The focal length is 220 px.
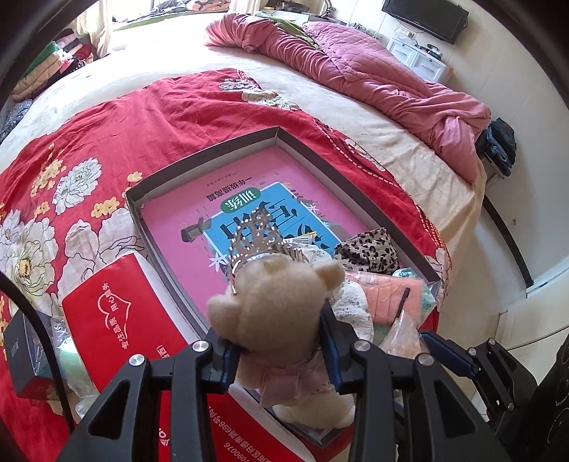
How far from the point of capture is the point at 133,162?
242 mm

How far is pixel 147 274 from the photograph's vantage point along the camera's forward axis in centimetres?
11.3

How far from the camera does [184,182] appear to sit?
0.752 ft

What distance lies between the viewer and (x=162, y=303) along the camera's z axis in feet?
0.351

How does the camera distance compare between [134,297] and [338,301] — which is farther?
[338,301]

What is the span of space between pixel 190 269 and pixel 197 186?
0.102 metres

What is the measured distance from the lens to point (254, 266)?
0.259 ft

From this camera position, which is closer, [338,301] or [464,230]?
[338,301]

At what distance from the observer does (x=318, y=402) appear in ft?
0.405

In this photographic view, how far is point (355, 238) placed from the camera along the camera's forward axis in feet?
0.714

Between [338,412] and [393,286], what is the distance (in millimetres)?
110

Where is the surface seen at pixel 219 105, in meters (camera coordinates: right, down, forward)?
(-0.108, -0.245, 0.305)

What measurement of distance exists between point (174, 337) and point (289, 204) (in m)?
0.192

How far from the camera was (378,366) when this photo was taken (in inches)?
2.42

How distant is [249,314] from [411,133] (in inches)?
25.16

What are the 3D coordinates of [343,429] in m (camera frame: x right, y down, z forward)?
(0.048, 0.143, 0.123)

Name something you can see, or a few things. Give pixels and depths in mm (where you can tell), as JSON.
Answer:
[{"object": "red floral blanket", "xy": [107, 142]}, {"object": "black box", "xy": [21, 355]}, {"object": "pink quilt", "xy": [373, 71], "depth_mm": 455}, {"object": "silver tiara", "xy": [256, 231]}, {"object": "grey shallow box", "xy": [167, 178], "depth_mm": 213}, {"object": "red tissue pack", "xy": [117, 313], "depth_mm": 91}]

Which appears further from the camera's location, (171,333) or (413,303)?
(413,303)
